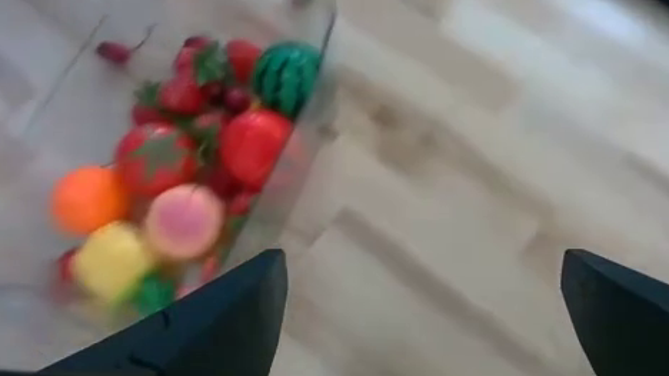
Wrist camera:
Which edge of the image, right or left, is the red strawberry seen at (245, 53) closer to than the gripper is?
left

Pushing the orange fruit seen at (89, 200) over toward the striped green melon: left or right, camera view?
right

On a slide of this picture viewed from its reverse side, which way from the striped green melon is the orange fruit seen at (89, 200), right or left?
right

Shifting the gripper to the camera's right: is that moving closer to the red fruit seen at (156, 150)?
no

